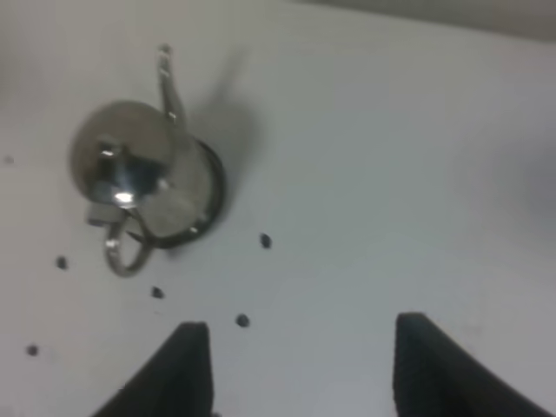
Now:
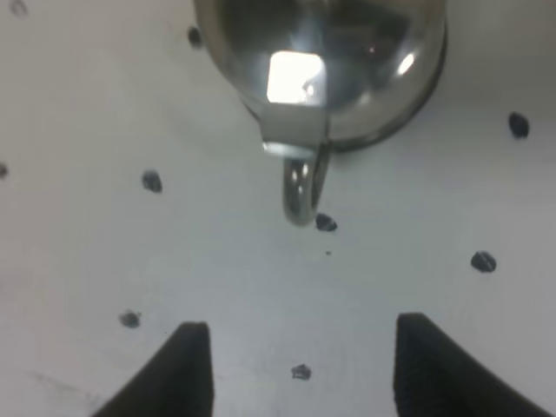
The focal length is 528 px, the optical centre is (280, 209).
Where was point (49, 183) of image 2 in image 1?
[4, 259]
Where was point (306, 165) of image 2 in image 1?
[116, 235]
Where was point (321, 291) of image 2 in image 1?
[148, 335]
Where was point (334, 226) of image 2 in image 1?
[163, 295]
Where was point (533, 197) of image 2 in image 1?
[272, 284]
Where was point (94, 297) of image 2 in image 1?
[12, 332]
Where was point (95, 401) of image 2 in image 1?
out of view
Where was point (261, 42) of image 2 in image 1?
[98, 176]
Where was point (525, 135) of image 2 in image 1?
[270, 250]
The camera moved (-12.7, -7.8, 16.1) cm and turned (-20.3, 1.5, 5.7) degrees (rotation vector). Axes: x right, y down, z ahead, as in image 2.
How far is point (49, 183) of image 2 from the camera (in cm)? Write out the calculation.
Same point in image 1: (4, 259)
Lens distortion: small
Corrected for the turn = (4, 259) rotated by (20.3, -1.5, -5.7) degrees = (-23, 98)
Parallax in y = 98 - 183 = -85 px
Pixels from centre = 98 - 209 = -111 px
Depth = (focal length · move down - pixels from centre · move ahead) / parallax = (528 · (-7.8) - (-111) · 16.1) / (-85) = (-4118.4 - (-1787.1)) / (-85) = -2331.3 / (-85) = 27.4 cm
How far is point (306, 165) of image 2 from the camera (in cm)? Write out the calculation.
Same point in image 1: (116, 235)
Lens distortion: small
Corrected for the turn = (116, 235) rotated by (20.3, -1.5, -5.7) degrees = (87, 61)
Parallax in x = 87 - 306 = -219 px
Pixels from centre = 87 - 280 = -193 px
Depth = (focal length · move right - pixels from centre · move ahead) / parallax = (528 · (-12.7) - (-193) · 16.1) / (-219) = (-6705.6 - (-3107.3)) / (-219) = -3598.3 / (-219) = 16.4 cm
